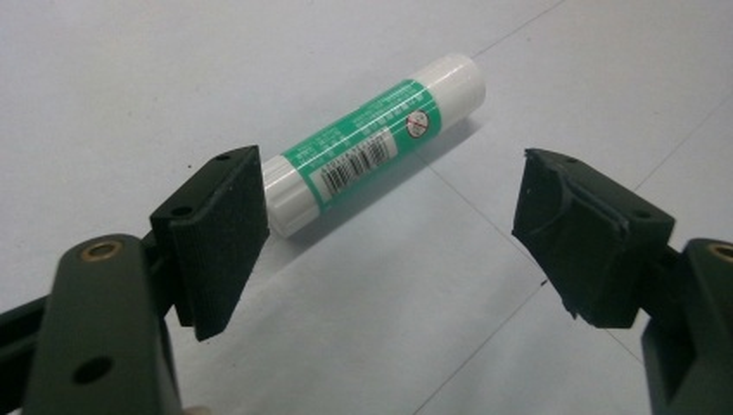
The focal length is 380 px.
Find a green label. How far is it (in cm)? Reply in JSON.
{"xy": [365, 142], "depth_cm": 12.8}
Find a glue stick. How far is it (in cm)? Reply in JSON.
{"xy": [322, 168], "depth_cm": 12.3}
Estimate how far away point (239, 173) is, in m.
0.092
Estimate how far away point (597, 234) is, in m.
0.075
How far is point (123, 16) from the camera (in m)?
0.197
